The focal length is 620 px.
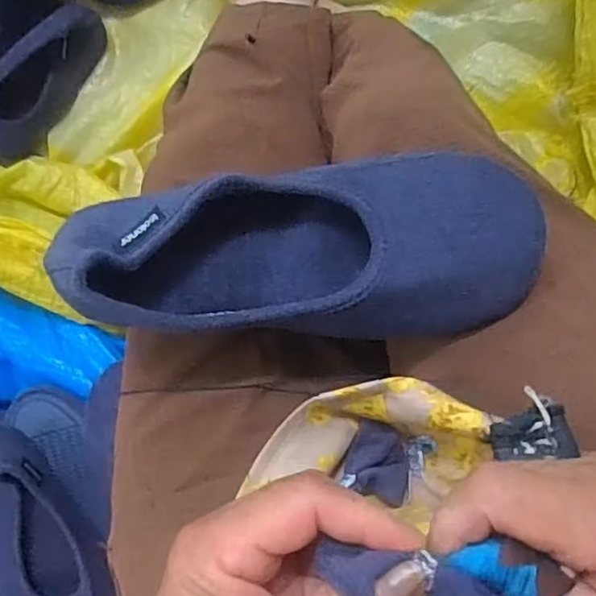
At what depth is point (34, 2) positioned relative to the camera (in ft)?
2.525

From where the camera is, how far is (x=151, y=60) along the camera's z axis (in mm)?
790

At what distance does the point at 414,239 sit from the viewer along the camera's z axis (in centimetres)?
29.8

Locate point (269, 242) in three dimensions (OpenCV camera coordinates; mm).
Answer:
(-16, -31, 342)

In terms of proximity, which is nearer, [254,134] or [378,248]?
[378,248]

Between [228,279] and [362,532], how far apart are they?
165 mm

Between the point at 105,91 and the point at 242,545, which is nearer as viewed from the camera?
the point at 242,545

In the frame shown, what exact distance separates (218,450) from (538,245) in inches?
7.82

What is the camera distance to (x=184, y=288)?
340 mm

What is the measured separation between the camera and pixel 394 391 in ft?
0.980

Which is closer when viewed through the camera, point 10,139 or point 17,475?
point 17,475

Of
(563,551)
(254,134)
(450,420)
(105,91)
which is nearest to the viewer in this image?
(563,551)

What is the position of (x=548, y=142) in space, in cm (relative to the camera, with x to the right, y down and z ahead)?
(28.7, -17.8, 70.8)

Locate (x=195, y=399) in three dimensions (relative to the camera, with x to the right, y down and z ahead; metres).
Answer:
(-0.057, 0.056, 0.342)

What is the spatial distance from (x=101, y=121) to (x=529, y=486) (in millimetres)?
723

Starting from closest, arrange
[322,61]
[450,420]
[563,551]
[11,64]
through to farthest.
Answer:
[563,551] → [450,420] → [322,61] → [11,64]

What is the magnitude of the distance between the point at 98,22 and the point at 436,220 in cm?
63.4

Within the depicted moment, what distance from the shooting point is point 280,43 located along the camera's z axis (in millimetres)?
501

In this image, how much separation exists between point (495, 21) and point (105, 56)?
18.97 inches

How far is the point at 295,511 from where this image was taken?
21.3cm

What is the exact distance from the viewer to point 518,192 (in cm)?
30.7

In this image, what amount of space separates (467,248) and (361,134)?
13.5 cm

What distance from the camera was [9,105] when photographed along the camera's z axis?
2.414 feet
